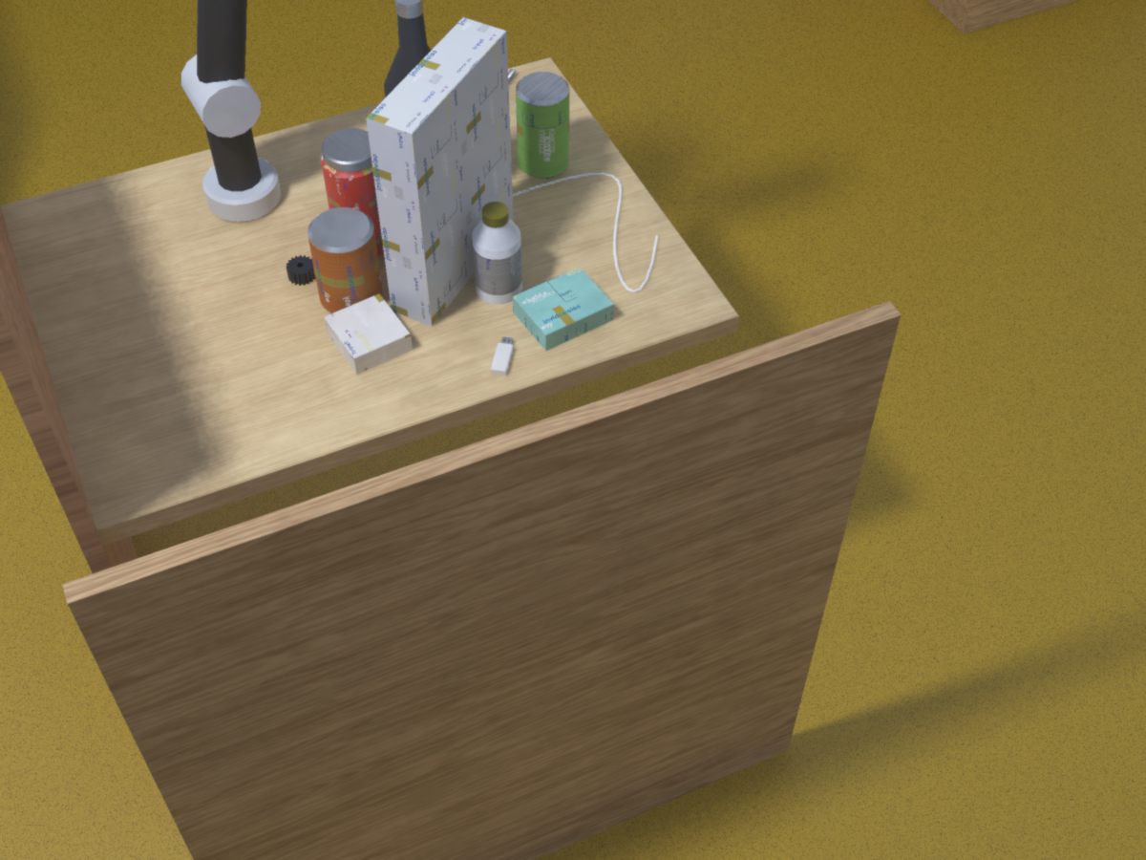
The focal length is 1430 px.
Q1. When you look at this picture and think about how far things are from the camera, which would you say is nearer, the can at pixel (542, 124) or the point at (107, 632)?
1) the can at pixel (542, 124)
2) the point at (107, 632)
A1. 2

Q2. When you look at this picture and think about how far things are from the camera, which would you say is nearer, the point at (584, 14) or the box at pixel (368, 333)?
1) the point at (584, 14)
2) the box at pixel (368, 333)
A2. 2

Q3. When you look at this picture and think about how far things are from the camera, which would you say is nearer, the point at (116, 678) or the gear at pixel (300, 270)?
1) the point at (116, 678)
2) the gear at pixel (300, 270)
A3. 1

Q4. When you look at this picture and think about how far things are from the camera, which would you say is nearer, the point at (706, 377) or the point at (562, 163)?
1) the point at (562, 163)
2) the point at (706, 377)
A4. 2

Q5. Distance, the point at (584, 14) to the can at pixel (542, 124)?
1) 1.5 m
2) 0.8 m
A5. 1

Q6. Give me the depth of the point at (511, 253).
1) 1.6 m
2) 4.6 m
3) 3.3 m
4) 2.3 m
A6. 1

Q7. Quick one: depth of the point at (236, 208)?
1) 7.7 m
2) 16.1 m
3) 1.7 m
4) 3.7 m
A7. 3

